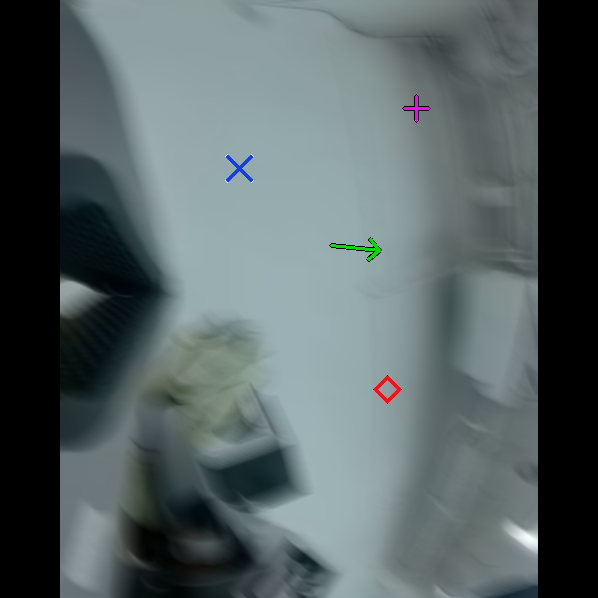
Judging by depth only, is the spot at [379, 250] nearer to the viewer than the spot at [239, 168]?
no
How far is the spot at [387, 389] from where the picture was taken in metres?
1.79
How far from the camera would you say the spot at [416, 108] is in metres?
1.38
